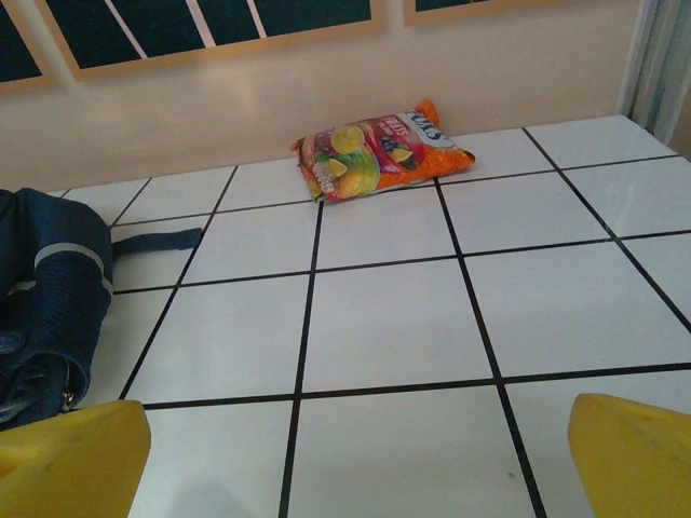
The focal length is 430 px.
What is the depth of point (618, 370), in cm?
20.1
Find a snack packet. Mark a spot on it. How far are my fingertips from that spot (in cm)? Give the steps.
Where the fingertips would meet: pixel (354, 420), depth ≈ 9.3 cm
Snack packet: pixel (378, 151), depth ≈ 36.4 cm
Ahead = object depth − fingertip depth = 36.4 − 9.3 = 27.1 cm
Right of the fingertips ≈ 2.6 cm
Down from the fingertips ≈ -13.0 cm
Total distance = √(ahead² + right² + down²) = √(27.1² + 2.6² + (-13.0)²) = 30.2 cm
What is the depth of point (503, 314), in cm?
23.9
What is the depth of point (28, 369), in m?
0.211
